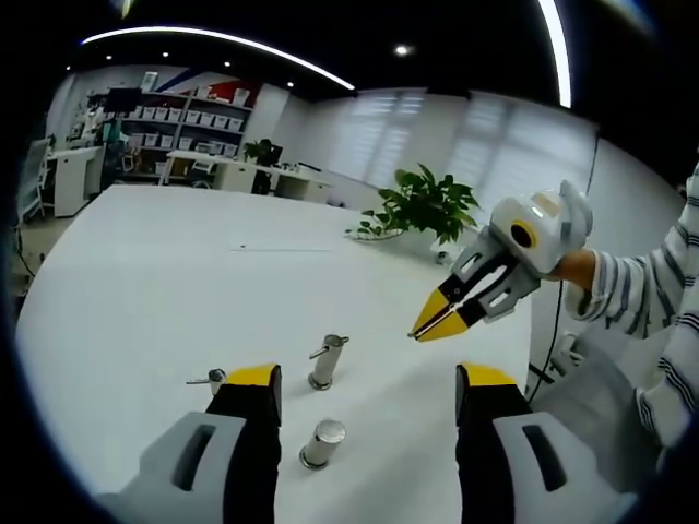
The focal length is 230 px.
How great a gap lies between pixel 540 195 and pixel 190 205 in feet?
2.616

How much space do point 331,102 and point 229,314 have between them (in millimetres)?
5370

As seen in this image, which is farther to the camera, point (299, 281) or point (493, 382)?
point (299, 281)

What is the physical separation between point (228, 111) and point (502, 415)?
5416 mm

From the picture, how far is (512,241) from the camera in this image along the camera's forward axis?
17.5 cm

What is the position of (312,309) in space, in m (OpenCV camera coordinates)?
(-0.082, 0.067, 0.353)

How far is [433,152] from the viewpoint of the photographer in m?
2.669

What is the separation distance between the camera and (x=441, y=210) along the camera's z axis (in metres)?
0.825

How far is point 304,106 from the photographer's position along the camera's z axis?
451.3cm

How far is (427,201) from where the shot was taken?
32.89 inches

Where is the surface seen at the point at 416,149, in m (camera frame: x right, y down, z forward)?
(0.703, -1.612, 2.830)

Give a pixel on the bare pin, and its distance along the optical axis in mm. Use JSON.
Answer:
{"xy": [322, 443], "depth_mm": 116}

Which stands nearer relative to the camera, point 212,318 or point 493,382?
point 493,382

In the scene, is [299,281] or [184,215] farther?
[184,215]

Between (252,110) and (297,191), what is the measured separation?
2.645 m

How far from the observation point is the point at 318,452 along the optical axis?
0.409 feet

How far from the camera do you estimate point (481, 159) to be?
2.246 m

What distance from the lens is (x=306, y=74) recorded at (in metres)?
3.635
